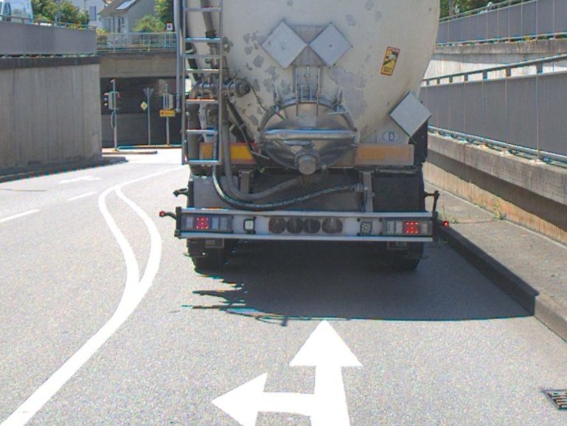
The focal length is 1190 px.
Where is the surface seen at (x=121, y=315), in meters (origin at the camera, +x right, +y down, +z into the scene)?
(-1.33, 0.80, 9.93)

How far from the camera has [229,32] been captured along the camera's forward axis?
10.5 meters

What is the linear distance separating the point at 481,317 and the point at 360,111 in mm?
2089

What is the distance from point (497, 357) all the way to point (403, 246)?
4.56m

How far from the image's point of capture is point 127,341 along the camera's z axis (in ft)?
28.7

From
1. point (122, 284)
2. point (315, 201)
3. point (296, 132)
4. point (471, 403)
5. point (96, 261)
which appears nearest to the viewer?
point (471, 403)

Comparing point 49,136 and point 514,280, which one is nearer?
point 514,280

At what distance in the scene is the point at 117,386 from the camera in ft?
23.7

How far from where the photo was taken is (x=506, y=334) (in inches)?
355

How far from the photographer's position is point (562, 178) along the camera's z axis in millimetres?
13645

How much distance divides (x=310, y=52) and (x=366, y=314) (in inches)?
87.1

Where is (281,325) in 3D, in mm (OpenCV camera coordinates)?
(-13, 837, 9390)

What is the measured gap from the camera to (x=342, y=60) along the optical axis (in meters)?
10.4

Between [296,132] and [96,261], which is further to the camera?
[96,261]

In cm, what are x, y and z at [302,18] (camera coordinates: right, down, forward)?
(17, -162, 1036)

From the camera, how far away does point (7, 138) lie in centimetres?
3841

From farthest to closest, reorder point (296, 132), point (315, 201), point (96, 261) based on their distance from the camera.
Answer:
point (96, 261), point (315, 201), point (296, 132)

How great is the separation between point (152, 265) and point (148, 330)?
4290 mm

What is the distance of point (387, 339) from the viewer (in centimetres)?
876

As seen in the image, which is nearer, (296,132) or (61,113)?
(296,132)

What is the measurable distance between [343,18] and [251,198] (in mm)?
1717

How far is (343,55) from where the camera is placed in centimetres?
1033

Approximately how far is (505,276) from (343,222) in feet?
7.23
